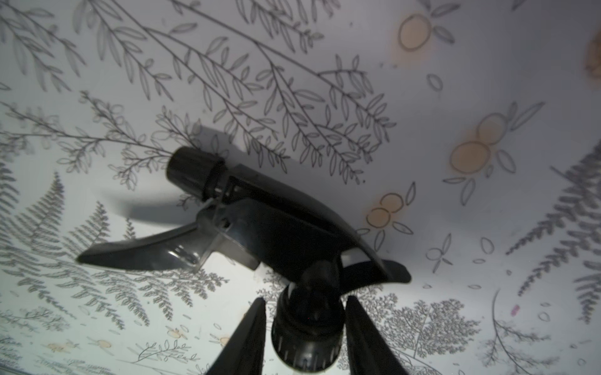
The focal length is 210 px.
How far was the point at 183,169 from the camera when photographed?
73 mm

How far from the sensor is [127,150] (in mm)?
81

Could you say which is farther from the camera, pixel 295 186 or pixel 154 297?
pixel 154 297

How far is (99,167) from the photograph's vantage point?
3.34 inches

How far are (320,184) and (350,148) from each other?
17mm

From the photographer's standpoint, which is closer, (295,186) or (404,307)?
(295,186)

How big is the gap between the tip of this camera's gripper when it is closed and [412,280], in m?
0.05

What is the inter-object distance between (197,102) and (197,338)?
134 mm

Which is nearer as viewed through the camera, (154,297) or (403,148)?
(403,148)

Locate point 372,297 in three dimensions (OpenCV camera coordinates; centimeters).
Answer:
(3.5, 5.1, 10.7)

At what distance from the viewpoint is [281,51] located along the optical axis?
6.3 centimetres

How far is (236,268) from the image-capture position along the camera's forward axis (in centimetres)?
10.3

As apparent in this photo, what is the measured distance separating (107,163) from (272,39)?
0.260 feet

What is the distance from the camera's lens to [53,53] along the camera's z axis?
68 mm

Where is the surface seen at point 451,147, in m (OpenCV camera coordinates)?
(0.051, -0.013, 0.072)

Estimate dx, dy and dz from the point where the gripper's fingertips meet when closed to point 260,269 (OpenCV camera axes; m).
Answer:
(-0.022, -0.014, 0.007)

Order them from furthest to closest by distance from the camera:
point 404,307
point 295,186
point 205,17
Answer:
point 404,307 > point 295,186 > point 205,17

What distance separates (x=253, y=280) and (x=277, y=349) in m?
0.03

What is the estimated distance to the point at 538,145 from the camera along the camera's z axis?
7.0 centimetres

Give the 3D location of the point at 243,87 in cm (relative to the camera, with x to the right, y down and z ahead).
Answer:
(-2.0, -3.1, 6.8)

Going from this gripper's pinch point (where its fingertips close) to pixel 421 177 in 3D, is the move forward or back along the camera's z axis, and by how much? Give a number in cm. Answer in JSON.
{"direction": "back", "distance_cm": 1.8}

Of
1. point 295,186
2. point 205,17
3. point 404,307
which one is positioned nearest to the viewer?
point 205,17

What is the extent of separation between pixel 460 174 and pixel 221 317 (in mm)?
136

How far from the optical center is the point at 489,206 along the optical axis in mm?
81

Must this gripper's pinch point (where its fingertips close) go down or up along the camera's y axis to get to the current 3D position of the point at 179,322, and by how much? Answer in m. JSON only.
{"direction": "down", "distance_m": 0.024}

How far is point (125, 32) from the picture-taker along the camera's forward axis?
0.06 m

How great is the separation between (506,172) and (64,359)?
29.2 centimetres
